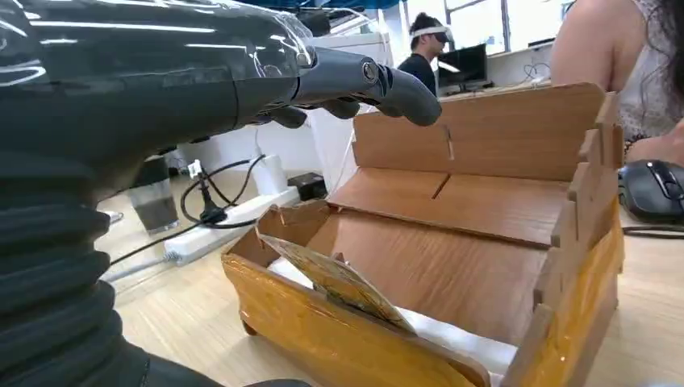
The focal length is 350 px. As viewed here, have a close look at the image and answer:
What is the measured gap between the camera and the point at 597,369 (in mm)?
178

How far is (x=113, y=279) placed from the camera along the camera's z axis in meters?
0.434

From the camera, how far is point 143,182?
60.6cm

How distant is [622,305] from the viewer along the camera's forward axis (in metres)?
0.214

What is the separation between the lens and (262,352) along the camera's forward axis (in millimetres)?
241

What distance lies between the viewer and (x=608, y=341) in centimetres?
19.3

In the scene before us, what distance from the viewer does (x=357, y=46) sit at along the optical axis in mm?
541
